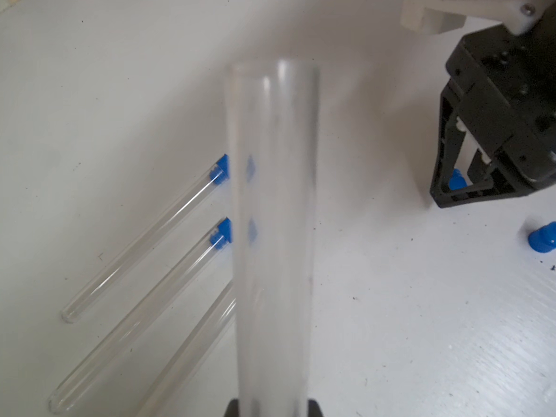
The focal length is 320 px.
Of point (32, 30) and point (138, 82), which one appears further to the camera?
point (32, 30)

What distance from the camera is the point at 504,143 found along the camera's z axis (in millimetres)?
151

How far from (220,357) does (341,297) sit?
89mm

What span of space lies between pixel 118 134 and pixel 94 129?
0.082 feet

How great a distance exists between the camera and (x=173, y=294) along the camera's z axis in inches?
8.69

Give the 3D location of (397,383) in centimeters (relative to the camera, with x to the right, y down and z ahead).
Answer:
(7.4, 10.2, 18.9)

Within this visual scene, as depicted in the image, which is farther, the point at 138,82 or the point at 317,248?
the point at 138,82

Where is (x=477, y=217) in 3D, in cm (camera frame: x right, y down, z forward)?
(14.4, 0.7, 23.1)

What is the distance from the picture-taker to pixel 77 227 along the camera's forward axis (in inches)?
9.80

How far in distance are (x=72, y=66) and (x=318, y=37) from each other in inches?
9.65

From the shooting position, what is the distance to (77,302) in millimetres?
222

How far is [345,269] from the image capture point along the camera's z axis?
0.221 metres

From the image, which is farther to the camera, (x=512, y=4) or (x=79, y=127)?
(x=79, y=127)

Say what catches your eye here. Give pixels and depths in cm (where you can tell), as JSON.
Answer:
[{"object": "clear test tube", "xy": [273, 210]}, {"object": "blue plug", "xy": [221, 170], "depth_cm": 25.6}]

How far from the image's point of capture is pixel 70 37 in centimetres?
34.5

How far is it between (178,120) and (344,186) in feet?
0.509

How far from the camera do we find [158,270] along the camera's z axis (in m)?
0.229

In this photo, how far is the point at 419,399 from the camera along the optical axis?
0.184m
